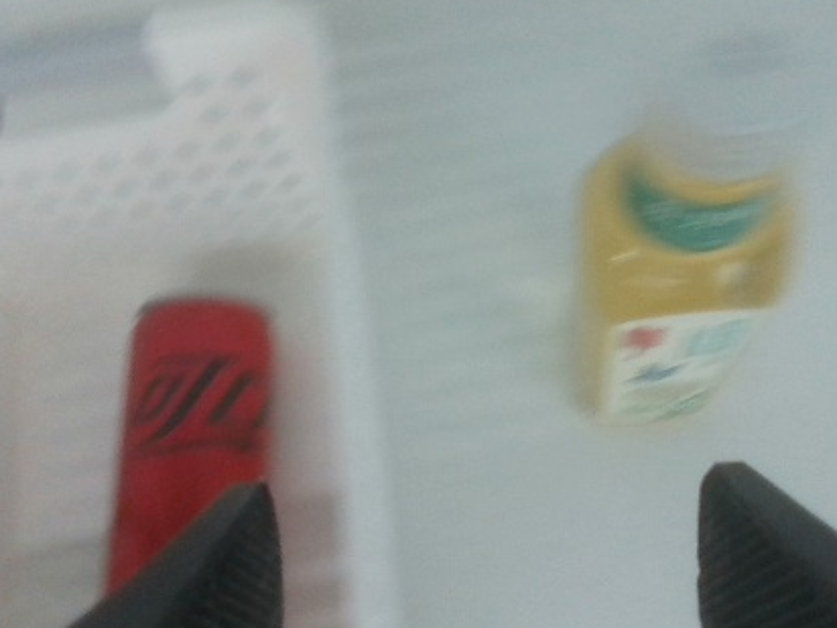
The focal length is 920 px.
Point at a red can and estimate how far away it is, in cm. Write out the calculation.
Position in the image: (194, 446)
Endpoints: (123, 440), (266, 455)
Span in pixels = sqrt((266 - 123)**2 + (455 - 440)**2) = 144 px
Physical span ~ 5.0 cm
Distance = focal length * physical span / span in pixels = 920 * 5.0 / 144 = 31.9 cm
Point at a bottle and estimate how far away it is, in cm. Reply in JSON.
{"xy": [685, 216], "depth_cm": 23.7}
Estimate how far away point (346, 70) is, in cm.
47.3
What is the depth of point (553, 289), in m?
0.412
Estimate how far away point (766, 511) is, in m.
0.101
